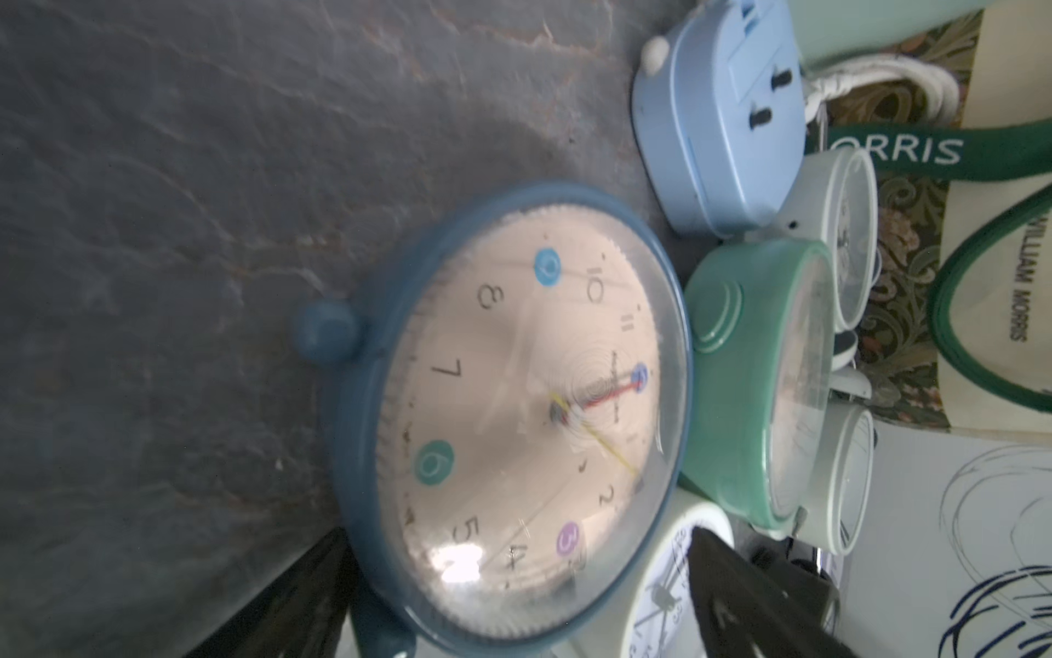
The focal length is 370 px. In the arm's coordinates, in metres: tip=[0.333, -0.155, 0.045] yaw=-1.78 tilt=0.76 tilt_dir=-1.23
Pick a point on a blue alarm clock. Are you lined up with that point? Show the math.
Blue alarm clock: at (502, 357)
Where the gripper would land if lowered straight down: (499, 522)
Offset right in the picture ≈ 0.002 m
Offset up in the picture ≈ 0.043 m
Picture right, in the arm's axes = (cos(yaw), sin(yaw)) = (cos(-1.78), sin(-1.78)) = (-0.208, -0.978)
Picture up, in the arm's axes = (-sin(yaw), cos(yaw)) = (0.978, -0.208)
Move = offset right * picture right + offset up * picture up = 0.002 * (-0.208, -0.978) + 0.043 * (0.978, -0.208) = (0.042, -0.011) m
Goal = tip + move = (0.333, -0.155) + (0.042, -0.011) = (0.375, -0.166) m
Distance to move = sqrt(0.042^2 + (-0.011)^2) = 0.043 m
Lined up (within 0.02 m)? 0.043 >= 0.02, so no
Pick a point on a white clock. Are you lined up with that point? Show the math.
White clock: at (626, 634)
Where the gripper would land if lowered straight down: (499, 522)
Offset right in the picture ≈ 0.045 m
Offset up in the picture ≈ -0.050 m
Picture right, in the arm's axes = (cos(yaw), sin(yaw)) = (cos(-1.78), sin(-1.78)) = (-0.208, -0.978)
Picture up, in the arm's axes = (-sin(yaw), cos(yaw)) = (0.978, -0.208)
Move = offset right * picture right + offset up * picture up = 0.045 * (-0.208, -0.978) + (-0.050) * (0.978, -0.208) = (-0.058, -0.034) m
Goal = tip + move = (0.333, -0.155) + (-0.058, -0.034) = (0.275, -0.189) m
Distance to move = sqrt((-0.058)^2 + (-0.034)^2) = 0.067 m
Lined up (within 0.02 m)? 0.067 >= 0.02, so no
